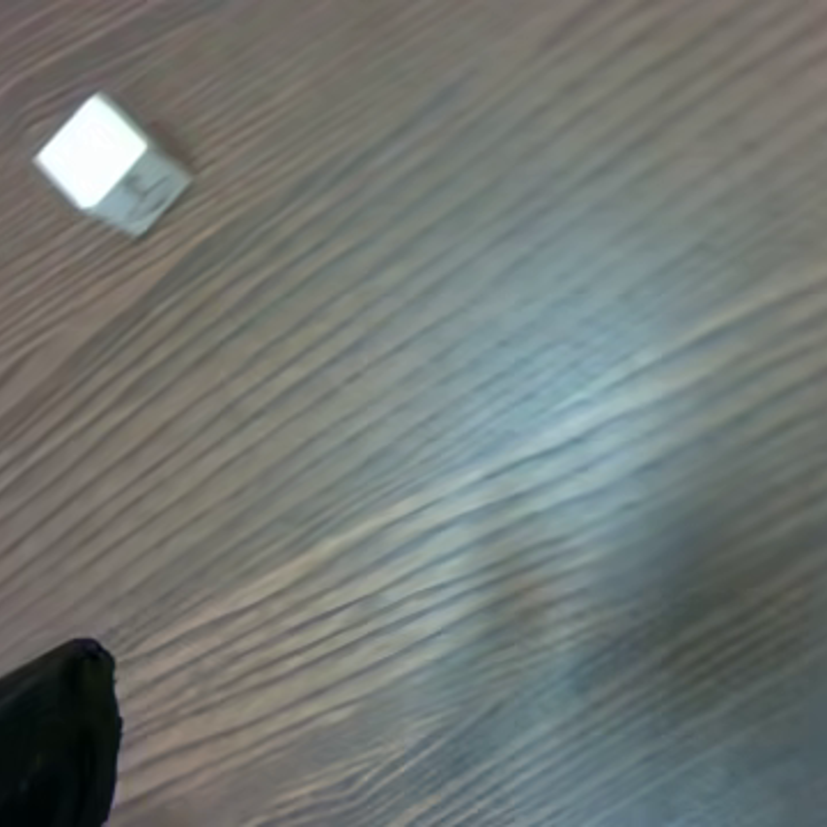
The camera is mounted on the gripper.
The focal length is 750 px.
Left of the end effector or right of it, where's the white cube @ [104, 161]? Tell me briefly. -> Aligning the TCP with the white cube @ [104, 161] requires a shift to the left.
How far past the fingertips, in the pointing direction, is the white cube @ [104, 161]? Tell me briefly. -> The approach depth from the fingertips to the white cube @ [104, 161] is about 19.1 cm.
